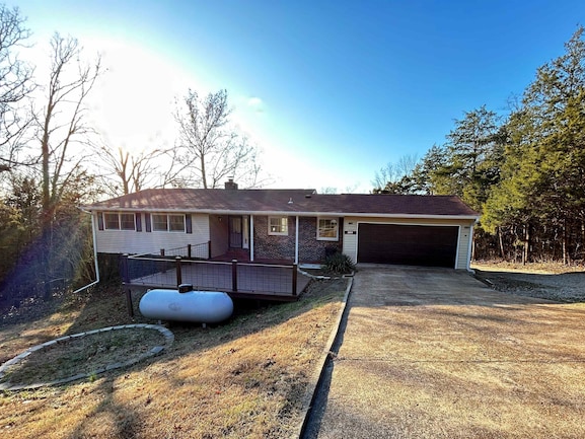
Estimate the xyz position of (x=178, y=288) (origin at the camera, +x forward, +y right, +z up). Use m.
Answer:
(7.59, -3.12, -1.91)

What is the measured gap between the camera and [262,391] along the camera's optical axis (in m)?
2.92

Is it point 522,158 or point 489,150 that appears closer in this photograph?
point 522,158

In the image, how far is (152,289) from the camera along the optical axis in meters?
8.76

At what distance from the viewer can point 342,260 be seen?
10.3 meters

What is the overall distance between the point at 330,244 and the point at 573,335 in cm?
780

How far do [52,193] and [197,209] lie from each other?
10.4m

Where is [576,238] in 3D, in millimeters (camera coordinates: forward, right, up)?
(16163, 17946, -1216)

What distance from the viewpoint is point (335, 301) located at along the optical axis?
20.9 feet

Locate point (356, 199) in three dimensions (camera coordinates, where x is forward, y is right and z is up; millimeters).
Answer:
(12909, 3128, 984)

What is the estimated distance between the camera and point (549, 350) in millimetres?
3651

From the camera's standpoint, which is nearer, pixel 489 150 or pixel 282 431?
pixel 282 431

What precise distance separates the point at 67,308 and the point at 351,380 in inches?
499

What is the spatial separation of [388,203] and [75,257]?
1520cm

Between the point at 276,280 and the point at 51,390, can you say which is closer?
the point at 51,390

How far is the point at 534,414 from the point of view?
245cm

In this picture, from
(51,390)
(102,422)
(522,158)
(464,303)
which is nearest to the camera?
(102,422)

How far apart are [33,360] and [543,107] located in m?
22.9

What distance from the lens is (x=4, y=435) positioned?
3.19 m

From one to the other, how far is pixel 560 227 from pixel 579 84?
8858 millimetres

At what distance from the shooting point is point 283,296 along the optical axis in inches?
304

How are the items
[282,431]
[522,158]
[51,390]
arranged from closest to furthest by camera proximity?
1. [282,431]
2. [51,390]
3. [522,158]

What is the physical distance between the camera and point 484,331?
4.41 m
